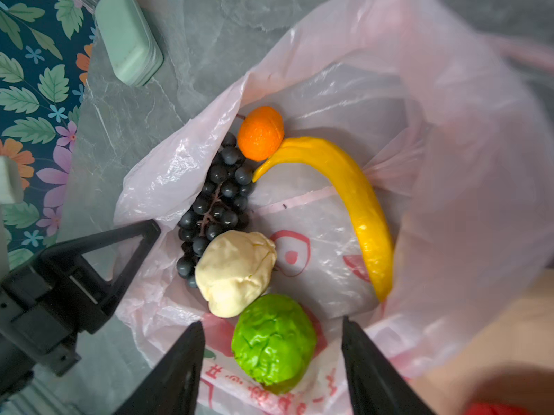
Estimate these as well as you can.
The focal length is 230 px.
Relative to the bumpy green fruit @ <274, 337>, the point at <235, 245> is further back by three centimetres.
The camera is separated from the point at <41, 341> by fourteen centimetres.
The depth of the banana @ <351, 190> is twenty centimetres.
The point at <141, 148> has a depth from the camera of thirty-seven centimetres.
